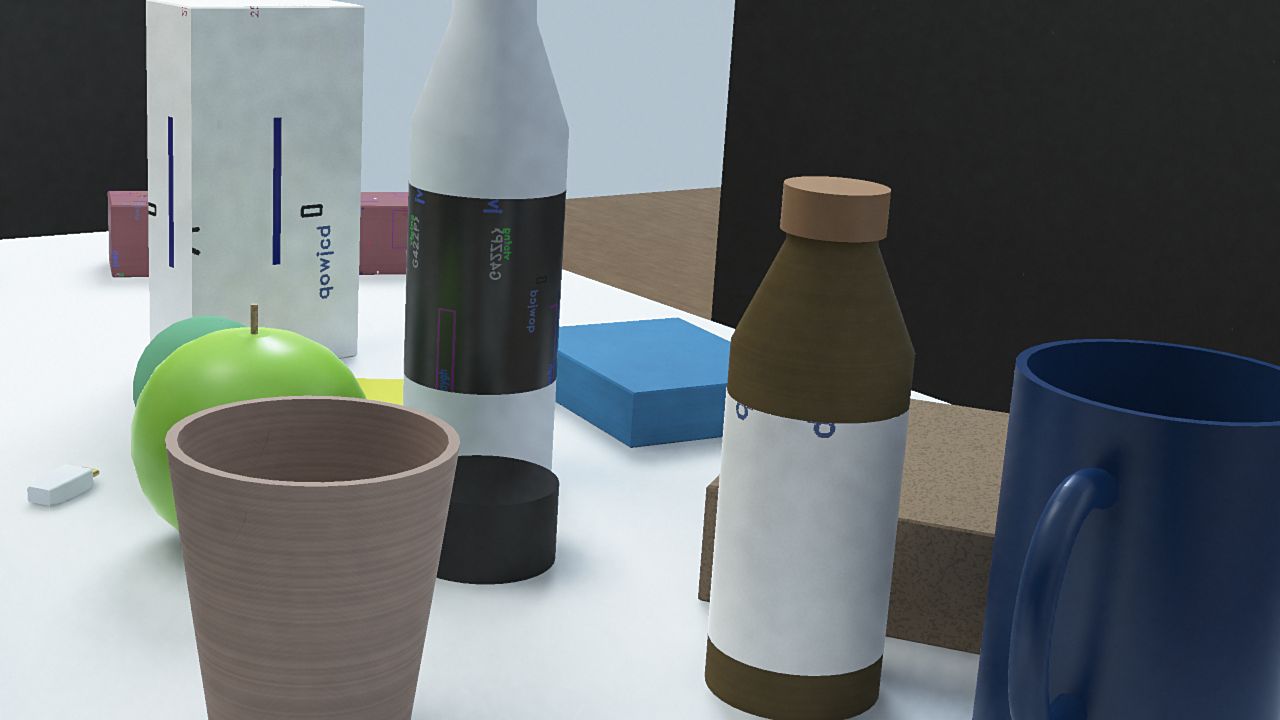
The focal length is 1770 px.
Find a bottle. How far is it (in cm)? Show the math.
Position in the image: (811, 466)
Opposite edges: (722, 441), (904, 457)
Size in pixels = √((904 - 722)² + (457 - 441)²) = 183 px
Real size ≈ 5.2 cm
Depth = focal length · real size / size in pixels = 1770 · 5.2 / 183 = 50.3 cm
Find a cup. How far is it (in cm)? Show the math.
Position in the image: (311, 554)
Opposite edges: (183, 558), (439, 558)
Size in pixels = 439 - 183 = 256 px
Real size ≈ 6.5 cm
Depth = focal length · real size / size in pixels = 1770 · 6.5 / 256 = 44.9 cm
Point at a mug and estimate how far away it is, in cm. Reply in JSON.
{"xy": [1142, 542], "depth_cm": 44.9}
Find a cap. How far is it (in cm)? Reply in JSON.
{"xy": [499, 521], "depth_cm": 59.0}
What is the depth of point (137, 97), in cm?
129.6
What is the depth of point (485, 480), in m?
0.611
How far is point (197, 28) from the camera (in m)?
0.756
